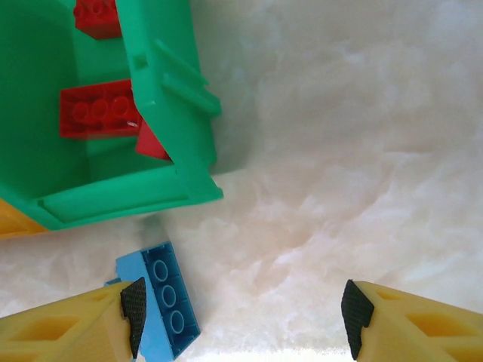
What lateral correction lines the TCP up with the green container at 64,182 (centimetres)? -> For the green container at 64,182: 11.5 cm to the left.
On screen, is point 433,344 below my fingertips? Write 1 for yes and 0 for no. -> 1.
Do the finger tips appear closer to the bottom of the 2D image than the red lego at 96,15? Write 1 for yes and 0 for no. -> 1.
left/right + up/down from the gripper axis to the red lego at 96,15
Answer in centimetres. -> The alignment correction needed for the red lego at 96,15 in gripper coordinates is 9.4 cm to the left and 8.8 cm up.
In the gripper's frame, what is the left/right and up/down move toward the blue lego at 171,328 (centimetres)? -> In the tool frame, pointing the fingers straight at the blue lego at 171,328 calls for a shift of 4.1 cm to the left and 7.9 cm down.
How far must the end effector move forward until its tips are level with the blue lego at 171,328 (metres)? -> That'd be 0.050 m.
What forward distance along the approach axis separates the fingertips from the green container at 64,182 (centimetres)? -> About 10.4 cm.
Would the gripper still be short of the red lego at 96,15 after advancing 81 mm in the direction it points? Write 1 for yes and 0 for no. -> 1
